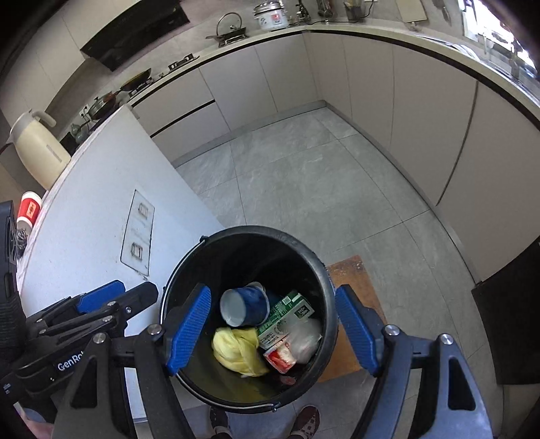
* **the point at column 129, row 194 observed depth:** 371 mm
* **nearest pick (the point at column 187, row 270, the point at column 377, row 241):** The point at column 187, row 270
* **the point at column 370, row 153 range from camera:** 1201 mm
* **depth order the point at column 219, row 65 vs the point at column 107, row 142 - farther:** The point at column 219, row 65
* **straight-line distance the point at column 187, row 270 to the point at column 377, row 241:** 890 mm
* **the point at column 414, row 174 camera range:** 888 mm
